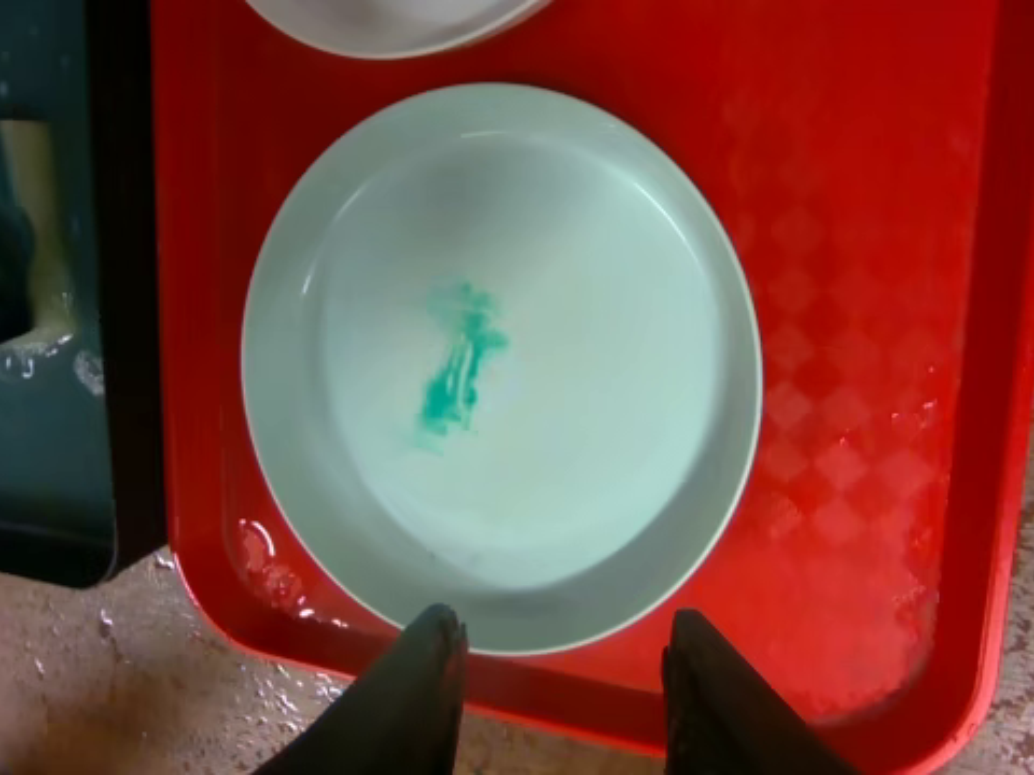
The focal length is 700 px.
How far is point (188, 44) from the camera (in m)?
0.26
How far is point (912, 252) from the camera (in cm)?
20.1
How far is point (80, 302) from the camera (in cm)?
30.8
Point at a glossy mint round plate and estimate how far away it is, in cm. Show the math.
Position in the image: (522, 235)
Opposite edges: (501, 85), (501, 653)
Size in pixels = 653 - 85 = 568 px
Real size ≈ 19.1 cm
Distance from the camera = focal length × real size / size in pixels = 700 × 19.1 / 568 = 23.5 cm
